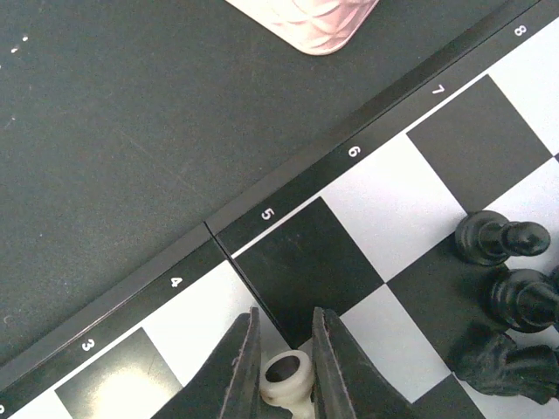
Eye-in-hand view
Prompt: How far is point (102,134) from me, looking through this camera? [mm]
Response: Point (102,134) sits about 118 mm away.

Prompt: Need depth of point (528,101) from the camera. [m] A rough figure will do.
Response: Estimated at 0.10 m.

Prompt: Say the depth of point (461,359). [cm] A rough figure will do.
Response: 10 cm or so.

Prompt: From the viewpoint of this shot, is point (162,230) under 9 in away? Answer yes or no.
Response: Yes.

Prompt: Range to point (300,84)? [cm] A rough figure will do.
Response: About 12 cm from the camera.

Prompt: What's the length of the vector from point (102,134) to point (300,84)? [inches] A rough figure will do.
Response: Somewhere around 3 in.

